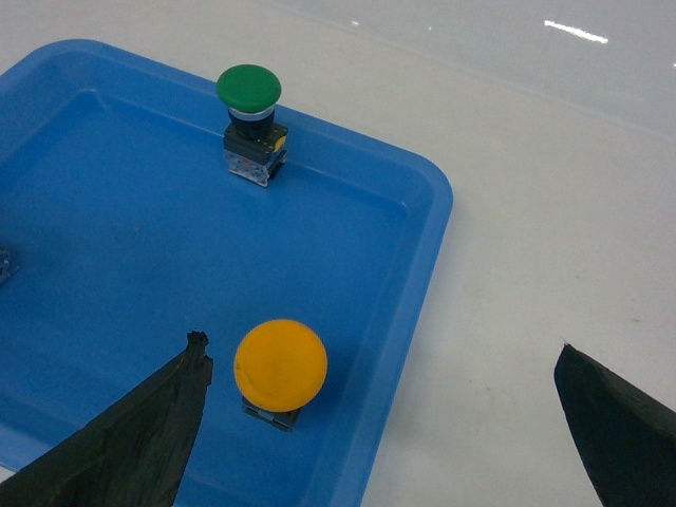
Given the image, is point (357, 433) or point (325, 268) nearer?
point (357, 433)

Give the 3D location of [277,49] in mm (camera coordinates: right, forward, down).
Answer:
(-61, 391, -199)

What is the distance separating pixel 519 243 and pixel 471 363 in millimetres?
104

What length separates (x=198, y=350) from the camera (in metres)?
0.094

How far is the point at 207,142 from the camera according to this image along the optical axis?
322 millimetres

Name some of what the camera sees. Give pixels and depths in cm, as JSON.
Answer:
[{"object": "green button", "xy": [249, 89], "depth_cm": 24.7}, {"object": "yellow button", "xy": [280, 364], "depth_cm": 17.3}]

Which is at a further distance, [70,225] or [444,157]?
[444,157]

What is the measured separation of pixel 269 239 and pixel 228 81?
3.94 inches

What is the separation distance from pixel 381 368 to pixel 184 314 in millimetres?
123

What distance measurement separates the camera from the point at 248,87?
0.248 m

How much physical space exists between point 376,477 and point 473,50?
0.386 m

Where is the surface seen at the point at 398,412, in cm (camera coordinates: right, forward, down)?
(3.1, 24.3, 8.5)

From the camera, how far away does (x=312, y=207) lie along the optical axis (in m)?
0.303

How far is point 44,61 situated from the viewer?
0.308m

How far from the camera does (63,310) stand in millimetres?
249

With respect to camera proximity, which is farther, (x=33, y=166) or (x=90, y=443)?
(x=33, y=166)

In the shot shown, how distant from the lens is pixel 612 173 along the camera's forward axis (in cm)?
35.9

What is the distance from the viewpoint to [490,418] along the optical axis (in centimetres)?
24.6
